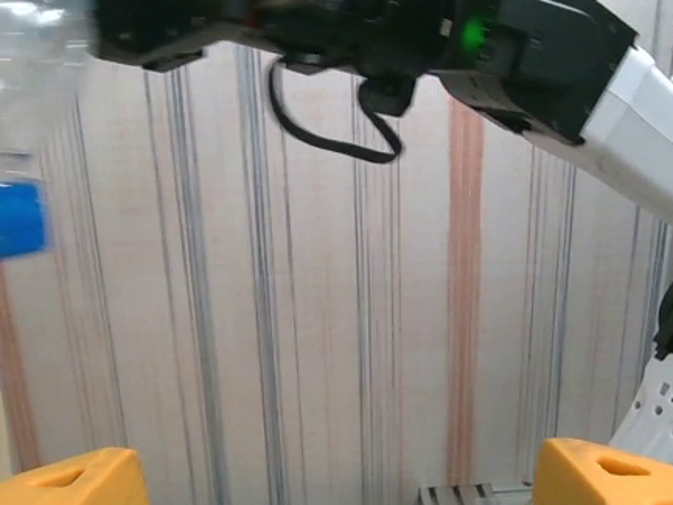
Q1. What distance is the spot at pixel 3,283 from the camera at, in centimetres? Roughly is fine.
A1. Around 67 centimetres

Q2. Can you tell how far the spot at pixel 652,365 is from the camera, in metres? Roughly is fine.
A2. Around 0.41 metres

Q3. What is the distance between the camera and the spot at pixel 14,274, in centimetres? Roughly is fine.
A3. Around 67 centimetres

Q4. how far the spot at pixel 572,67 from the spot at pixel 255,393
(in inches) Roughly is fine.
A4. Around 22 inches

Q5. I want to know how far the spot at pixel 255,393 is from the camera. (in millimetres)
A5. Around 717 millimetres

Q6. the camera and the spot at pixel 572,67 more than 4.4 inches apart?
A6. Yep

